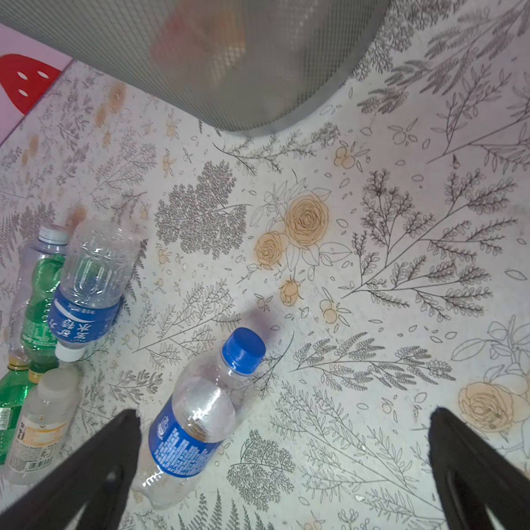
Operator: Side of the blue-capped bottle near (206,409) with respect to the end effector: left or right?
Robot: Left
Operator: Quick check: fingertips to the blue-capped bottle near (206,409), along the approach axis, how far? A rough figure will do.
Robot: Around 9cm
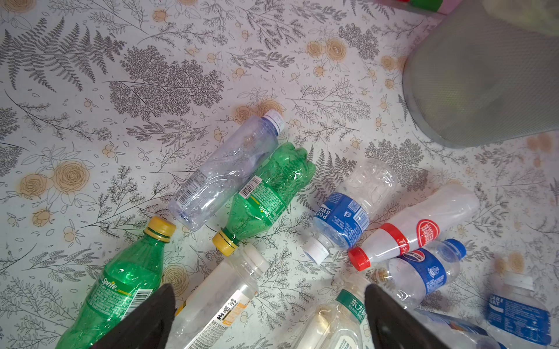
Operator: Side of the red cap near (360,261) with respect to the end effector: left or right?
Robot: Right
Operator: Quick check: fingertips to the red cap near (360,261), along the approach axis, how far? A rough figure will do.
Robot: Around 15cm
